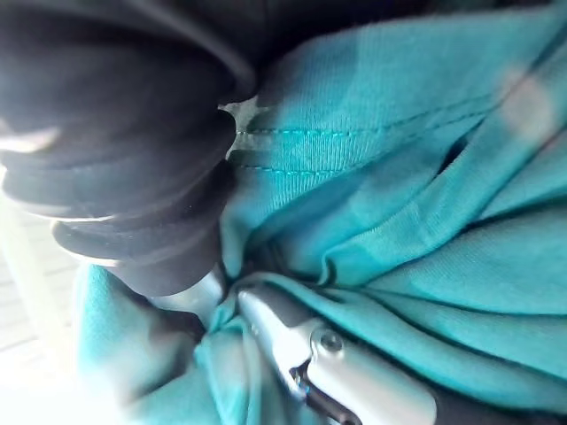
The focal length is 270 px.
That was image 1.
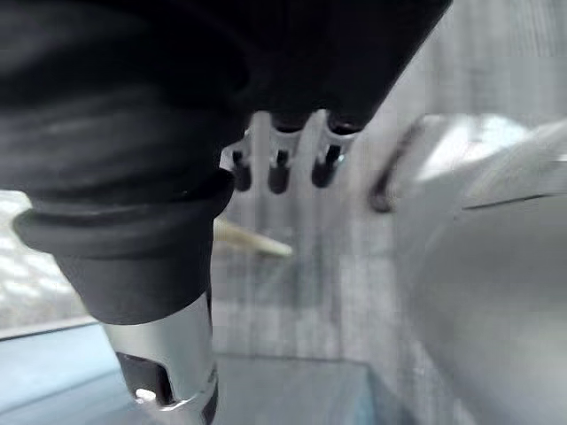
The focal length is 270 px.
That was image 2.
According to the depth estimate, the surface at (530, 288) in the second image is 5.3 inches from the camera.
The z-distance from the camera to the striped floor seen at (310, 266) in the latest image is 23.0 inches.
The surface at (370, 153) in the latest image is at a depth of 22.2 inches.
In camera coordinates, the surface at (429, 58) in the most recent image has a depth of 21.4 inches.
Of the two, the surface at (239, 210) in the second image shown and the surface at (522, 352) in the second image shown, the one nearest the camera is the surface at (522, 352) in the second image shown.
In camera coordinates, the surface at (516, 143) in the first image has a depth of 2.1 inches.
